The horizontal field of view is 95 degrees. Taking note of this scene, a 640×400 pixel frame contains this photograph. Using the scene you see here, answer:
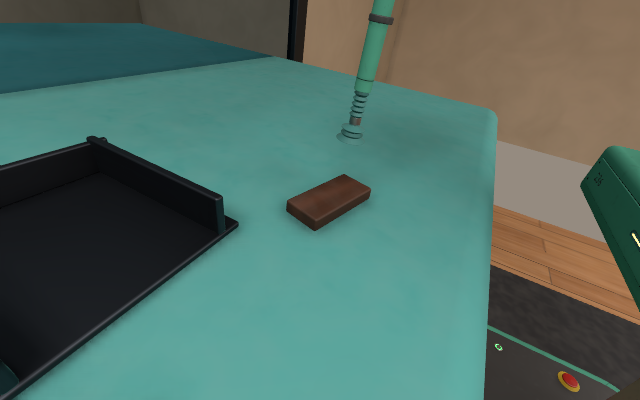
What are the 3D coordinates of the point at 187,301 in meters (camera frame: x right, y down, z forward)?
(-0.109, 0.083, 0.241)

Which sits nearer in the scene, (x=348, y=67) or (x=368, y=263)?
(x=368, y=263)

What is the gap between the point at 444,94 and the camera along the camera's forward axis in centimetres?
309.8

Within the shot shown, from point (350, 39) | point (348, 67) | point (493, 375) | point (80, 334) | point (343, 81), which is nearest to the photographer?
point (80, 334)

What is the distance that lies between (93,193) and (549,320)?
158.1cm

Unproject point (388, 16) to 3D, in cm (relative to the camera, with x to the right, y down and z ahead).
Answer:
(6.1, -16.3, 26.0)

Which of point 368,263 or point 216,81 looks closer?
point 368,263

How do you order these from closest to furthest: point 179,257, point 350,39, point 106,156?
point 179,257 → point 106,156 → point 350,39

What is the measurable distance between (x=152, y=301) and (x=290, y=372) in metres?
0.125

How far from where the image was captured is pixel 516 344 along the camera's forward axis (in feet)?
2.655

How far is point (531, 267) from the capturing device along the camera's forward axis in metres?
1.492

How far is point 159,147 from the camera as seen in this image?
0.446 meters

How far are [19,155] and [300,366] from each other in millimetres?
450

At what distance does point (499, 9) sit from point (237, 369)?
3.411 metres

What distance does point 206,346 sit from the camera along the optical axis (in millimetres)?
213

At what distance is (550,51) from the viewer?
2558 mm

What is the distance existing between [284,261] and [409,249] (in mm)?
140

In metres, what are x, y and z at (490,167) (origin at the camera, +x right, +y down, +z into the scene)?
(0.327, -0.062, 0.562)

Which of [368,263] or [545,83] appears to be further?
[545,83]

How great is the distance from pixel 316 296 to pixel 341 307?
0.078ft

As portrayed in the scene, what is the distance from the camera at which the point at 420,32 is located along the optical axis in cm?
294.8

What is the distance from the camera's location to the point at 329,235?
0.330 meters

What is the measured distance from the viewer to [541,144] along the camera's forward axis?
2.894 m
